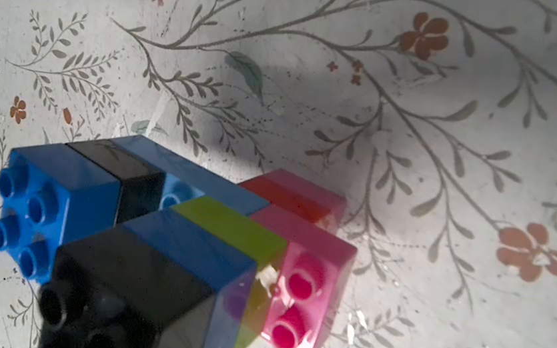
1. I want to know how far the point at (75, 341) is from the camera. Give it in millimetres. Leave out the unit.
91
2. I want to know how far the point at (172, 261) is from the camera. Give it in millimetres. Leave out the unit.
103
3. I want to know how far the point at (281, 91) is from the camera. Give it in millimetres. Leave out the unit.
192
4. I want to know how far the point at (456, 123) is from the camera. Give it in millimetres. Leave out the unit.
165
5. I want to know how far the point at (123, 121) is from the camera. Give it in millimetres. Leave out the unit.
233
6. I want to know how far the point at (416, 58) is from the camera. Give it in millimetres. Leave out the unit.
167
